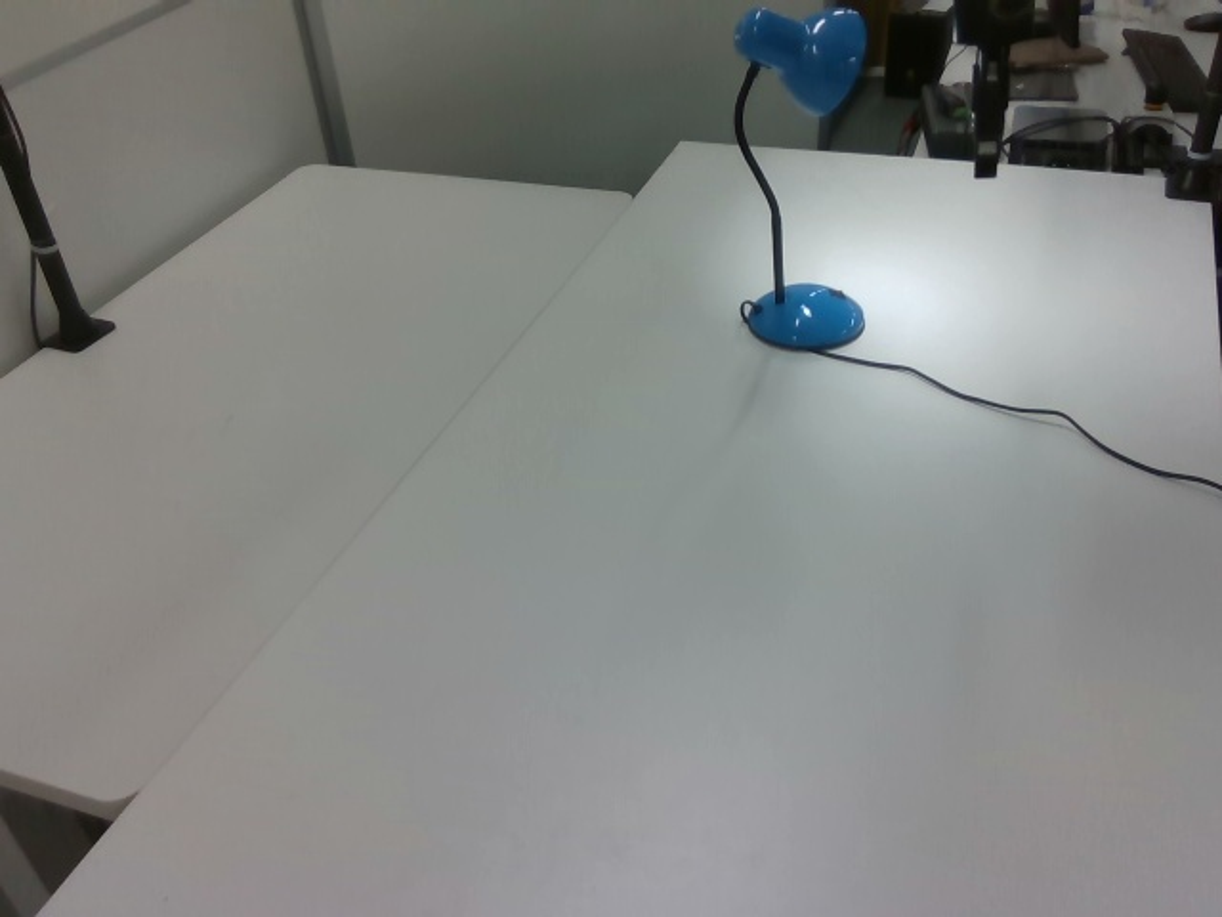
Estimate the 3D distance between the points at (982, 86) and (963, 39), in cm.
6.0
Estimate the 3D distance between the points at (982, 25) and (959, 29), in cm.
2.5
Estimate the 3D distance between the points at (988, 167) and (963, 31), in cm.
13.0
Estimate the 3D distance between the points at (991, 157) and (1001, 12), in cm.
13.3
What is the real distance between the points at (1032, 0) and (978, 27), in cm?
5.5
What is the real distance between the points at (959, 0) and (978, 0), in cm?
2.2
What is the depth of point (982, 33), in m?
1.094
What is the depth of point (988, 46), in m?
1.096
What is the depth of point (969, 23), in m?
1.099
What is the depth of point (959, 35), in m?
1.113
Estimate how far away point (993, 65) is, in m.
1.100
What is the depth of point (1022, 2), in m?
1.083
